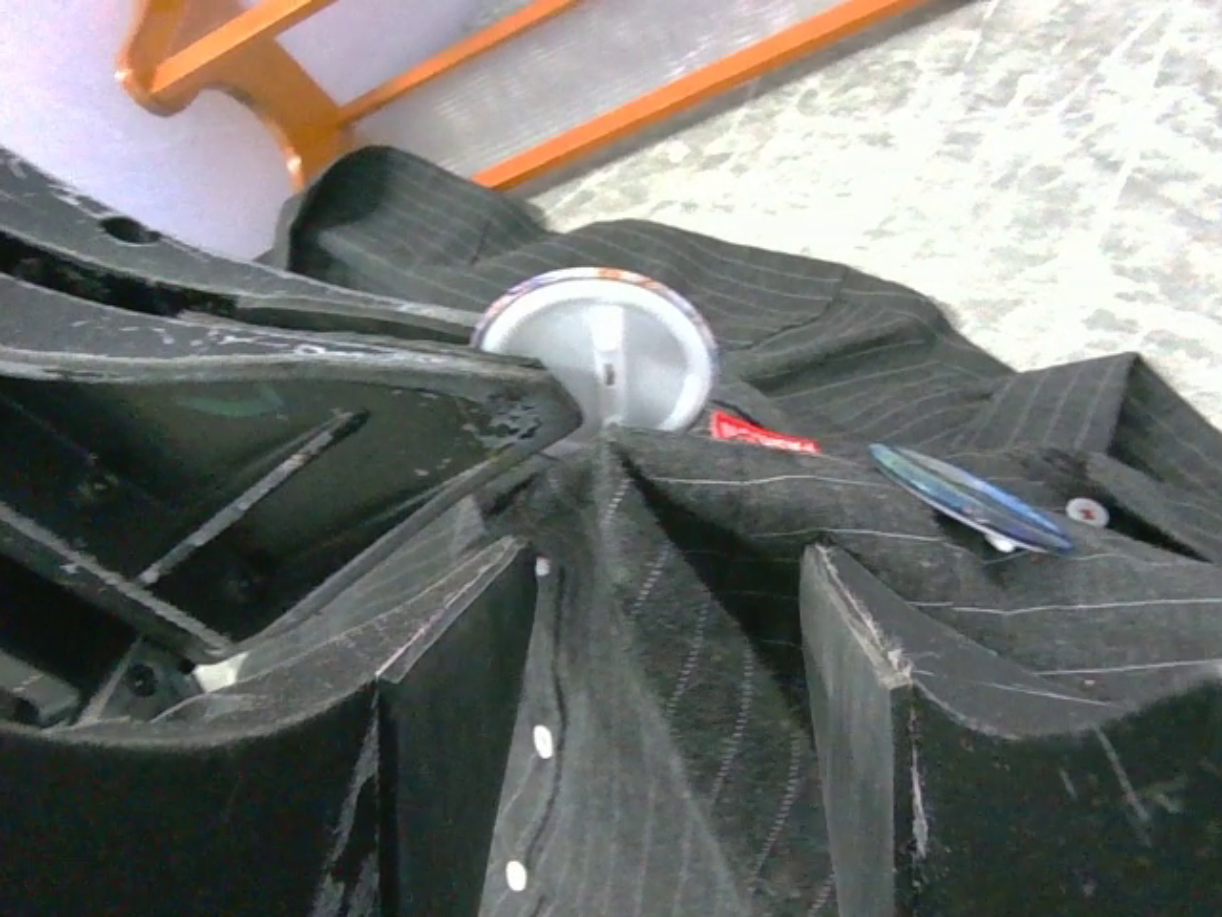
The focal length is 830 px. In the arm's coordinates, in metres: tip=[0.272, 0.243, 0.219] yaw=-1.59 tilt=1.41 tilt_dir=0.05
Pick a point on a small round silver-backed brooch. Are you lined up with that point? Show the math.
Small round silver-backed brooch: pixel (596, 344)
Where the gripper would land if it went straight down: (668, 558)
Error right in the image ≈ -0.001 m
Error up in the image ≈ 0.029 m
Image right, in the arm's axes = (cos(yaw), sin(yaw)) = (cos(-1.59), sin(-1.59)) = (-0.019, -1.000)
Image up, in the arm's axes = (-sin(yaw), cos(yaw)) = (1.000, -0.019)
Move = error right × image right + error up × image up = -0.001 × (-0.019, -1.000) + 0.029 × (1.000, -0.019) = (0.029, 0.000) m
Goal = tip + move = (0.272, 0.243) + (0.029, 0.000) = (0.301, 0.243) m
Length of the move = √(0.029² + 0.000²) = 0.029 m
Lined up (within 0.02 m)? 0.029 ≥ 0.02, so no
